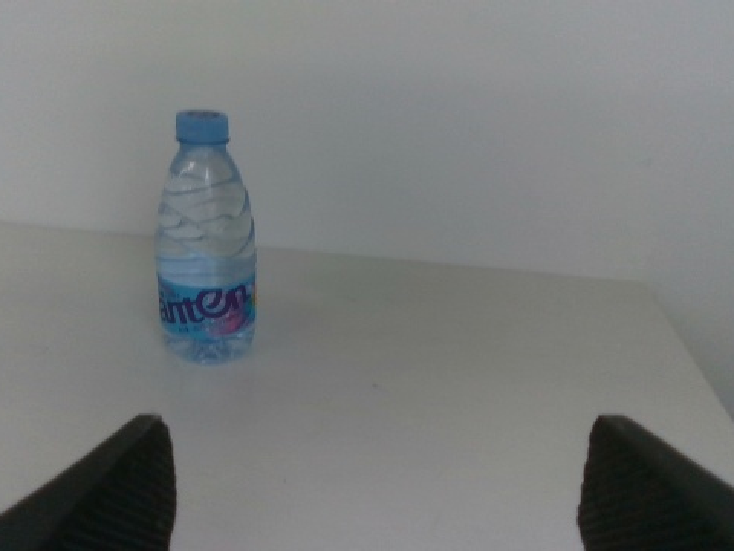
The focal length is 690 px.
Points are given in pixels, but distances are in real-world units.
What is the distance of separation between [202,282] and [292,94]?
235 mm

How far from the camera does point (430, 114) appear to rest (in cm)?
61.1

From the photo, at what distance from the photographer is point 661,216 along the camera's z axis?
63.4 cm

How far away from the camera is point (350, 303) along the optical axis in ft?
1.911

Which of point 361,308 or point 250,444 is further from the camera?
point 361,308

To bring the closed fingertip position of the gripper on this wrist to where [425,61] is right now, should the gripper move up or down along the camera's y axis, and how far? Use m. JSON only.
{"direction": "up", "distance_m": 0.213}

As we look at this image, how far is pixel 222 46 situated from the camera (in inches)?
23.60

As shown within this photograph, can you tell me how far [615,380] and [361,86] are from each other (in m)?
0.318

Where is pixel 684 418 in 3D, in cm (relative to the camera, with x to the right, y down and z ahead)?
(20.9, 9.4, 46.5)

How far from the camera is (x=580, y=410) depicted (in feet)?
1.524

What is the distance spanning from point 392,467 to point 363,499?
3.2 cm

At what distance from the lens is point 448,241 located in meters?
0.662

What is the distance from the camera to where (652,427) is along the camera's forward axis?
45.4 cm

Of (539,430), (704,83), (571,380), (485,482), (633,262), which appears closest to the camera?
(485,482)

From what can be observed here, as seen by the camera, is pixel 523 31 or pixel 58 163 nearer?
pixel 523 31

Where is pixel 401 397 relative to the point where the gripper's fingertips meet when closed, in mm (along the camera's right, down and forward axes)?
(20, 50, 343)

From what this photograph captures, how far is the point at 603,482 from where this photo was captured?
11.1 cm

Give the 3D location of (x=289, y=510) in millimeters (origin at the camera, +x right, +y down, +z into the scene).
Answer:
(-40, 122, 359)

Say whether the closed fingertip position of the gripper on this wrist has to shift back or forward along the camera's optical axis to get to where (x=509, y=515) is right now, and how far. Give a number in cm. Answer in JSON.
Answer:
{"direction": "forward", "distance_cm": 25.0}

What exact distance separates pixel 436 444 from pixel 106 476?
1.131ft

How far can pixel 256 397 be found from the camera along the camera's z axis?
0.449 m

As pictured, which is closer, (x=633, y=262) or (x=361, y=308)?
(x=361, y=308)

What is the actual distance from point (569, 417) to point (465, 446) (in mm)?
82

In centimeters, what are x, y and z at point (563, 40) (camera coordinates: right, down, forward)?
(16.2, -19.3, 57.7)

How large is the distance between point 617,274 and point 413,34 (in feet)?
0.962

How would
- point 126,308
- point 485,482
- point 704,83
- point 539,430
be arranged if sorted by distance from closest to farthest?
1. point 485,482
2. point 539,430
3. point 126,308
4. point 704,83

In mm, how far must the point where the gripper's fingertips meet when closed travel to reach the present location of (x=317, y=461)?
288
